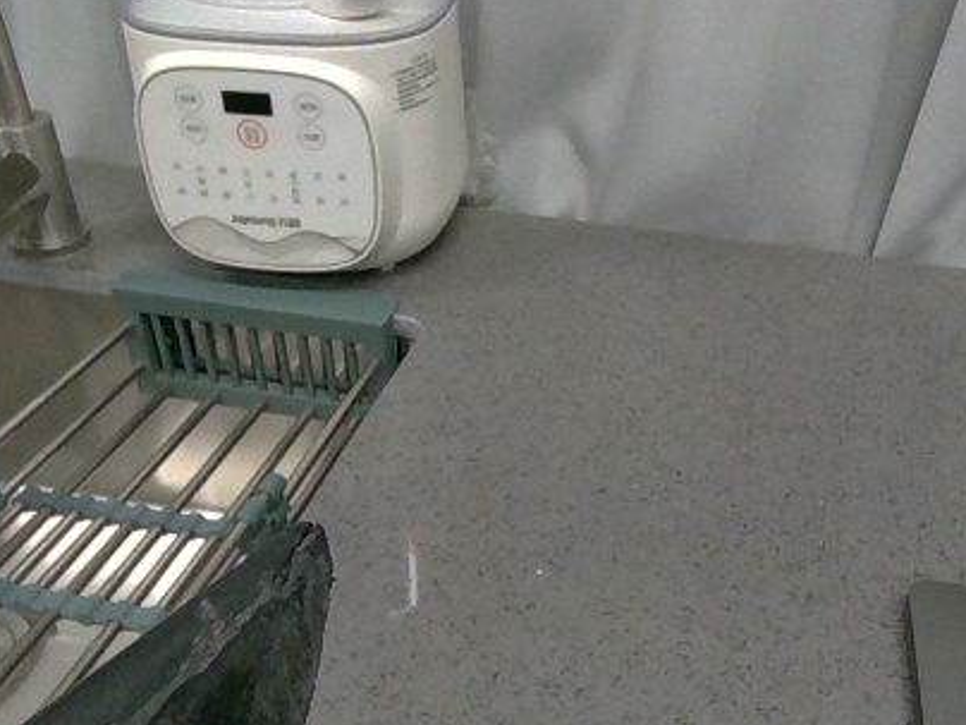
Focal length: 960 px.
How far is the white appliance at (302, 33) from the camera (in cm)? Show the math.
Physical size: about 19.9 cm
Opposite edges: (128, 48), (455, 20)
Size in pixels = sqrt((455 - 128)^2 + (48 - 20)^2) = 328 px
Depth = focal length * physical size / size in pixels = 960 * 19.9 / 328 = 58.2 cm
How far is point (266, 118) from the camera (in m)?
0.570
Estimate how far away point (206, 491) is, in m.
0.593
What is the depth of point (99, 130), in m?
0.798
